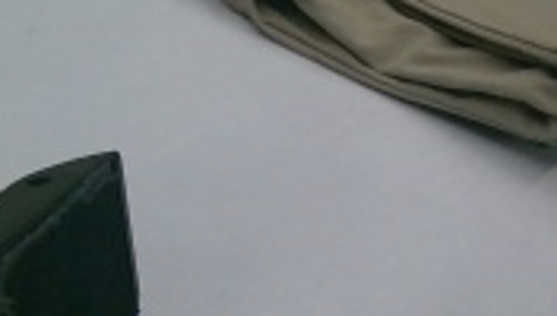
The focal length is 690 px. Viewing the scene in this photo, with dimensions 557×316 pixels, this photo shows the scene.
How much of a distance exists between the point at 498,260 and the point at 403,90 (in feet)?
0.267

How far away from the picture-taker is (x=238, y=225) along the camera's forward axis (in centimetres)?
20.0

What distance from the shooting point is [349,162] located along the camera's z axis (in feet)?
0.730

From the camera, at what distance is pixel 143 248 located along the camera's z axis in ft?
0.635

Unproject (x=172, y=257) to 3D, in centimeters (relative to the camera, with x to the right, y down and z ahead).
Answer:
(-2.7, 2.7, 19.1)

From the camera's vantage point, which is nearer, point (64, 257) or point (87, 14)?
point (64, 257)

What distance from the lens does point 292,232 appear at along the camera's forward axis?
19.9cm

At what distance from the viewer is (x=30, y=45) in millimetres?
263

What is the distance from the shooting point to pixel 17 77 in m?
0.248

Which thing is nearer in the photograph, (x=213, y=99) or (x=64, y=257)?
(x=64, y=257)

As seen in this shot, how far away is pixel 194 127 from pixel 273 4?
0.085 m

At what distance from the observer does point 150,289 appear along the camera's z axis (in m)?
0.183

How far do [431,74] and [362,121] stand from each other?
3.5cm

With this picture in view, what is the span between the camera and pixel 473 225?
0.204 meters

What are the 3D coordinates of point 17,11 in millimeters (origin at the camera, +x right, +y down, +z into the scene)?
(-96, -56, 281)

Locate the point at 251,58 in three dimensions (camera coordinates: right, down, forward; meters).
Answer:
(-0.009, -0.038, 0.266)

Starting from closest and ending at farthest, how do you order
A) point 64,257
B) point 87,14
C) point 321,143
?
point 64,257
point 321,143
point 87,14

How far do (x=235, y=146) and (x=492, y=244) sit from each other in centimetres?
8.7

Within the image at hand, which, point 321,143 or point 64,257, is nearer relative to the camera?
point 64,257

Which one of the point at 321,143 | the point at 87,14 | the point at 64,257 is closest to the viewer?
the point at 64,257

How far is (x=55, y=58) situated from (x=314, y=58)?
0.301 ft

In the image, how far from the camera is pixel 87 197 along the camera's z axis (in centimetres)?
8.1

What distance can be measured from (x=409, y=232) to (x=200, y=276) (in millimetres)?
61
